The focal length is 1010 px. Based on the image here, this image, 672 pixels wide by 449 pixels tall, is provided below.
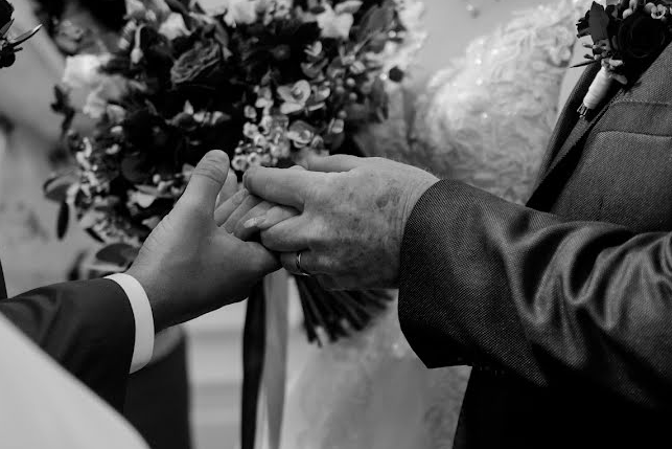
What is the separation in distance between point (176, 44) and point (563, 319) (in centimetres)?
83

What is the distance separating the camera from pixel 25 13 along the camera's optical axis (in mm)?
2390

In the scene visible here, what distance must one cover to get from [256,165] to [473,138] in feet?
1.26

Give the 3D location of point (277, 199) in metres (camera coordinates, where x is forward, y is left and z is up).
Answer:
(1.53, 0.09, 0.04)

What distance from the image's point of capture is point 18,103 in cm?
239

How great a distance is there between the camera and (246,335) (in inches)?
68.4

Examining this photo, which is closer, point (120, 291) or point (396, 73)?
point (120, 291)

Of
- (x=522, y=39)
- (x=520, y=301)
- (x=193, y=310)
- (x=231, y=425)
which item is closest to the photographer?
(x=520, y=301)

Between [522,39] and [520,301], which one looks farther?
[522,39]

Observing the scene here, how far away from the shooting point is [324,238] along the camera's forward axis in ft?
4.74

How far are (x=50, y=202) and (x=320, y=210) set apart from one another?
120cm

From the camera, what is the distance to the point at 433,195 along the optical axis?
1.30 m

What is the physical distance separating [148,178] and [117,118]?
0.38 ft

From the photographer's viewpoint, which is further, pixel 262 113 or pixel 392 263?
pixel 262 113

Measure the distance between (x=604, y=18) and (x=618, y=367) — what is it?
1.49 ft

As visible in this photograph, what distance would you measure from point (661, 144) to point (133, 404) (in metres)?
1.80

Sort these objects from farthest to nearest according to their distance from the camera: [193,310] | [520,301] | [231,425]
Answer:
[231,425], [193,310], [520,301]

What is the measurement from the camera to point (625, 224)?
1239 mm

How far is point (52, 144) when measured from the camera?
2475mm

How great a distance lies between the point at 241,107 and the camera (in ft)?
5.44

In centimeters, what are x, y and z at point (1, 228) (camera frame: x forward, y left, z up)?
(239, 80, -1)

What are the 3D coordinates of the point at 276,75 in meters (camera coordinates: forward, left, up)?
(1.64, 0.10, 0.24)

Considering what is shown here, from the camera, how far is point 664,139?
119 centimetres
